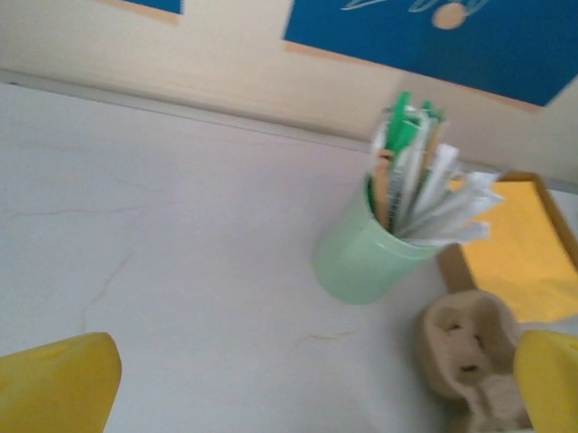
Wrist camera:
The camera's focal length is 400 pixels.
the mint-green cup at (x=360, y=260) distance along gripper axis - 267mm
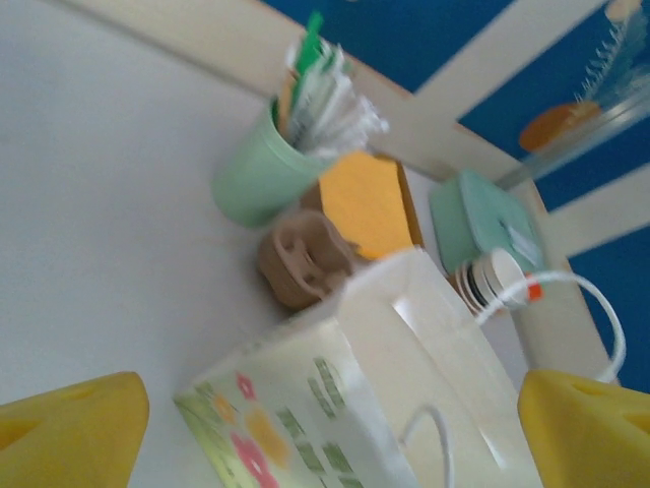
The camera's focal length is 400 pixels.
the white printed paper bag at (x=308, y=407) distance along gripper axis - 94mm
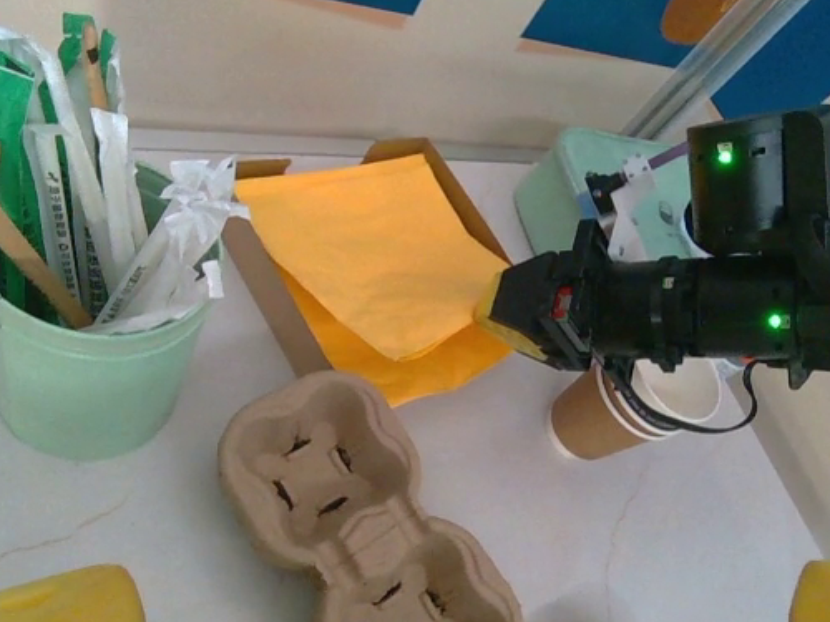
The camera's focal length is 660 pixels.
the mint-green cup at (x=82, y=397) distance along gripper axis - 210mm
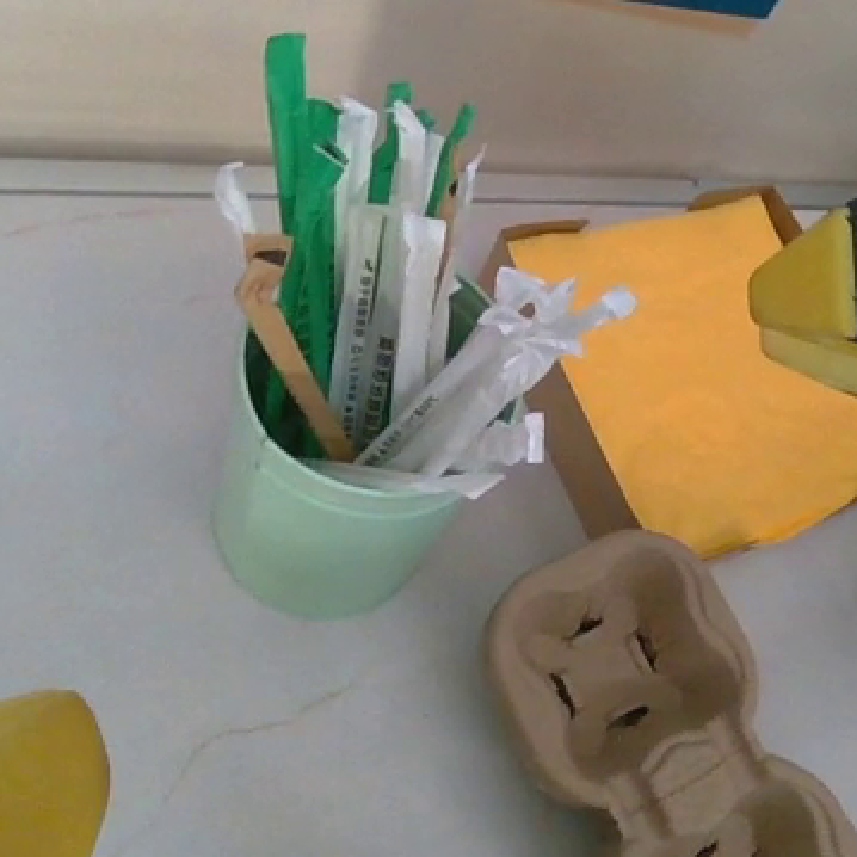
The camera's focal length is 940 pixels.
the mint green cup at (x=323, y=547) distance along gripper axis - 225mm
